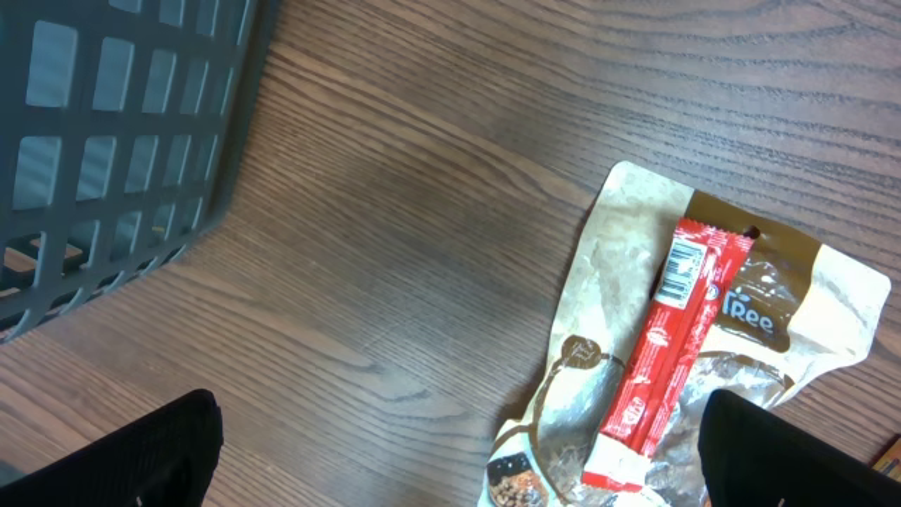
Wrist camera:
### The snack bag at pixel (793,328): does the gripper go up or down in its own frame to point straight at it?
In the gripper's frame, pointing straight at the snack bag at pixel (793,328) requires the gripper to move down.

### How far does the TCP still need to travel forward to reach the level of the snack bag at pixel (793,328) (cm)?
That'd be 11.8 cm.

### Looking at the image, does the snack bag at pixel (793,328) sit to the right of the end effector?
Yes

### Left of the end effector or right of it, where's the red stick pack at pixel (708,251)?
Right, no doubt.

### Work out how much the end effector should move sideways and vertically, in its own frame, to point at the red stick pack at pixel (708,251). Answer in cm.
It's 12.2 cm to the right and 2.1 cm down in the gripper's frame.

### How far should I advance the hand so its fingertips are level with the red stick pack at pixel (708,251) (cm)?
Something like 12.3 cm.

